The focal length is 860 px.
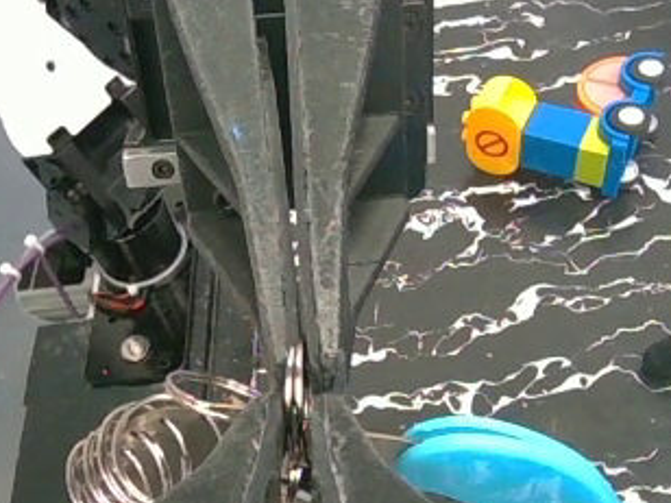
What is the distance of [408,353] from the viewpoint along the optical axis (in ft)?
1.752

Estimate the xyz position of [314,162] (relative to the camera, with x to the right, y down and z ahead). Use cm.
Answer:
(-0.4, -1.6, 15.7)

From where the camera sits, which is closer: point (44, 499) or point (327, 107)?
point (327, 107)

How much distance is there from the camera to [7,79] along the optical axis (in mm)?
458

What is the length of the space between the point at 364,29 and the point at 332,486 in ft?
0.315

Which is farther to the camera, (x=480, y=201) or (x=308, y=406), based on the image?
(x=480, y=201)

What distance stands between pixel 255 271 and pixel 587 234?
45.7 cm

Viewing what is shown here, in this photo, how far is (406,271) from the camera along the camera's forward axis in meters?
0.575

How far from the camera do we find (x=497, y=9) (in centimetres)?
73.1

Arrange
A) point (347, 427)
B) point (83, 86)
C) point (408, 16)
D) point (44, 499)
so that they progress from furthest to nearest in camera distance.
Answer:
point (44, 499) → point (83, 86) → point (408, 16) → point (347, 427)

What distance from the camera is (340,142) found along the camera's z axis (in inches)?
6.25

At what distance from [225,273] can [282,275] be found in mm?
44

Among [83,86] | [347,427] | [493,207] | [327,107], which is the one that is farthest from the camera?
[493,207]

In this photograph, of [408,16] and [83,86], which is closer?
[408,16]

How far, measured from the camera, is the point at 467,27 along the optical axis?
0.724m

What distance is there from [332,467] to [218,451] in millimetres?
16

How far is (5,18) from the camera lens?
0.446 m

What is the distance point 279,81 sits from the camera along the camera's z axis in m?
0.170

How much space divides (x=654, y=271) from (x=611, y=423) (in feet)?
0.371

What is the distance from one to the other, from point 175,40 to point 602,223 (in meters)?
0.447

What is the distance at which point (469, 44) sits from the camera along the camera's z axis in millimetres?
709

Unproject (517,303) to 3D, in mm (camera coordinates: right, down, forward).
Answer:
(115, 34, 545)

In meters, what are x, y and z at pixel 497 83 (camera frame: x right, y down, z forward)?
(0.109, -0.112, 0.586)
